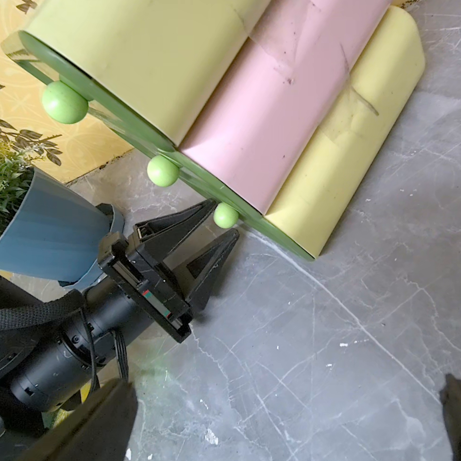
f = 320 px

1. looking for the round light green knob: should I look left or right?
left
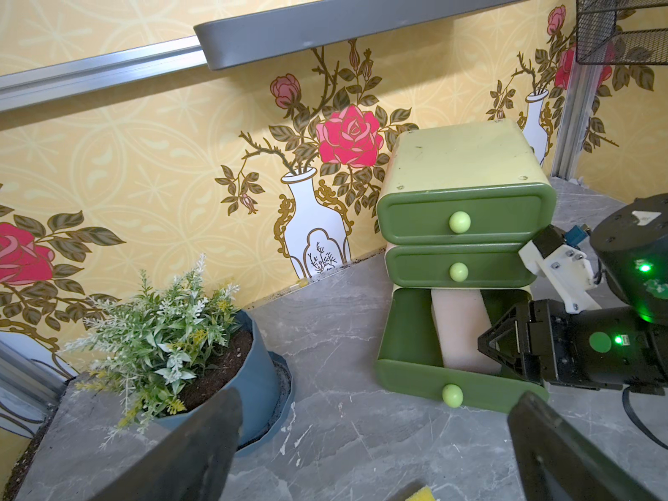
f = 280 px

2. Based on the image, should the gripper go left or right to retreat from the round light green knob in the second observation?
left
